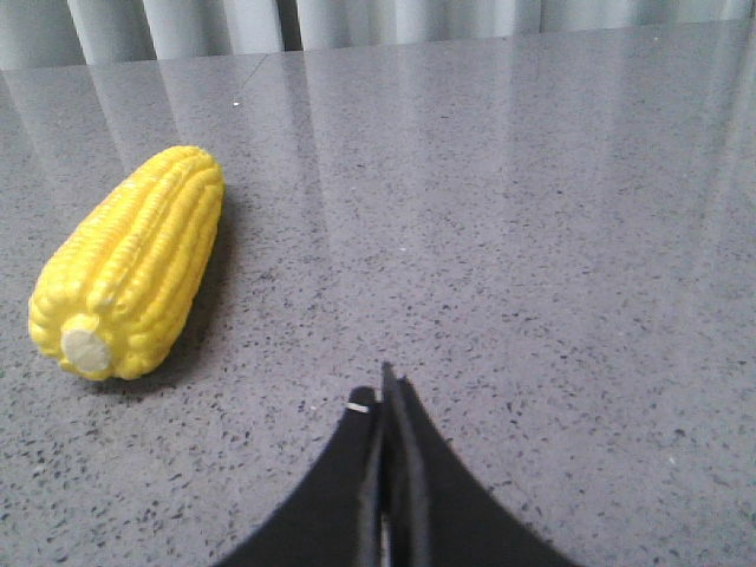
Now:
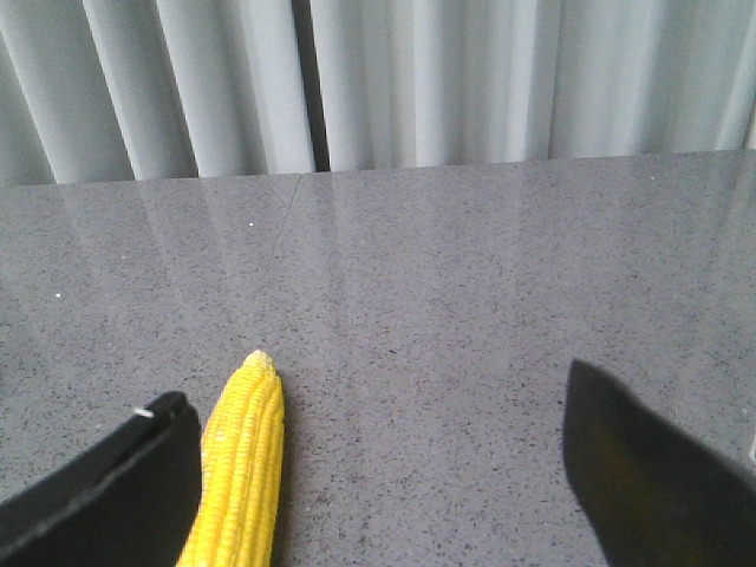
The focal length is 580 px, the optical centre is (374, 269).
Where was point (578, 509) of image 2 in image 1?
[585, 271]
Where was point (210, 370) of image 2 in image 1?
hidden
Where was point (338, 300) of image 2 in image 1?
[301, 133]
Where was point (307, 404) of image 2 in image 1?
[256, 207]
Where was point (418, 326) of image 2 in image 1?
[392, 146]
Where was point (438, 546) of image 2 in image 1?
[409, 308]
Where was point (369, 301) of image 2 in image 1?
[336, 132]
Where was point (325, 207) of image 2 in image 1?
[292, 73]
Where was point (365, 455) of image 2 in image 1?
[322, 241]
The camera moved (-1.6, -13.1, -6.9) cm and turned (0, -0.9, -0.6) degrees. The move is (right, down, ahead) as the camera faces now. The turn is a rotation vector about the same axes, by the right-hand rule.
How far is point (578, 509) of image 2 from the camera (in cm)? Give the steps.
In image 1: (585, 271)
Lens distortion: small
Without the rotation = (585, 271) rotated by (0, 0.9, 0.6) degrees = (595, 273)
Shift in y = 273 - 509 = -236 px
Pixels from centre = 273 - 269 = 4 px
Depth = (focal length * move down - pixels from centre * move ahead) / shift = (580 * (-13.1) - 4 * (-6.9)) / (-236) = (-7598 - (-27.6)) / (-236) = -7570.4 / (-236) = 32.1 cm
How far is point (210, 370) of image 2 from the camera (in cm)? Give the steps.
In image 1: hidden, so can't triangulate
Estimated depth ~ 44.4 cm
